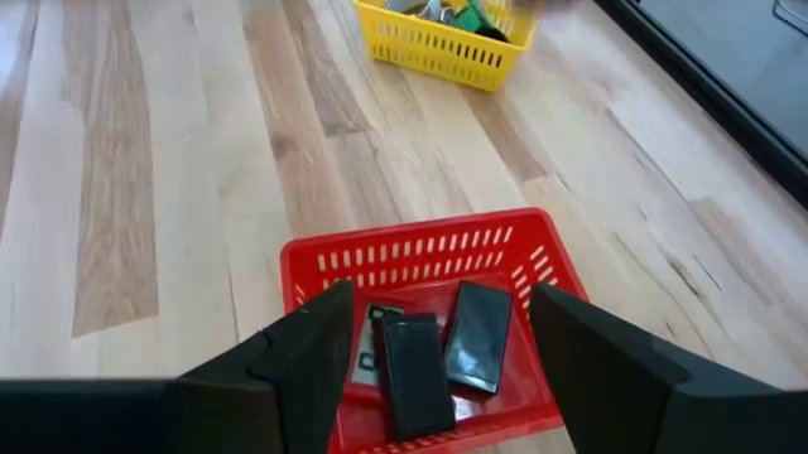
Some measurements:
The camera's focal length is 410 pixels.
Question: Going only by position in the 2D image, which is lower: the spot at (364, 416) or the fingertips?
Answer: the spot at (364, 416)

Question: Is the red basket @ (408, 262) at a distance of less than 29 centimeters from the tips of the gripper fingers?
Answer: yes

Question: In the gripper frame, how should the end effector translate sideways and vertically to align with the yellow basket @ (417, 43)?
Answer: left by 0.1 centimeters, then up by 8.3 centimeters

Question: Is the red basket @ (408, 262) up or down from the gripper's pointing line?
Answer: down

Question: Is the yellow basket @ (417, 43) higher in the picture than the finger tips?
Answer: yes

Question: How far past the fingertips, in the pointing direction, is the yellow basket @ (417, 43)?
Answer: 29.6 centimeters

